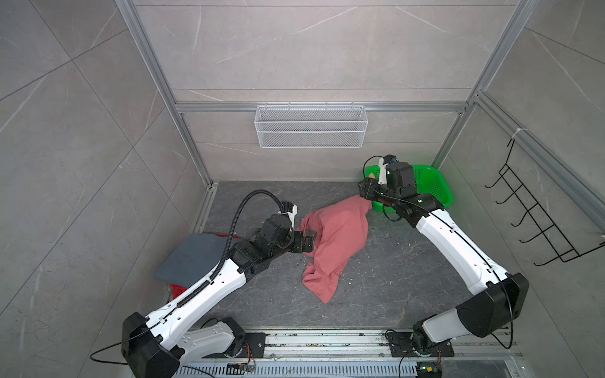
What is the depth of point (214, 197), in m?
1.179
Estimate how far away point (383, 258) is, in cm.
95.3
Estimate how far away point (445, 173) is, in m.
1.143
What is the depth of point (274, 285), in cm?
88.5
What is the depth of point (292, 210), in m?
0.674
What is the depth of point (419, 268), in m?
0.927
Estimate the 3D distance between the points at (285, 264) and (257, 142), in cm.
51.3
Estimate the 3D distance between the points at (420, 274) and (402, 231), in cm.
20.0
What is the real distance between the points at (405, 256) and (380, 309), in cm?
25.1
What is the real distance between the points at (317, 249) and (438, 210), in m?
0.514
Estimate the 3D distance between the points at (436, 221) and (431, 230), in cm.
2.1
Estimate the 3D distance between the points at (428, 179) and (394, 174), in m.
0.667
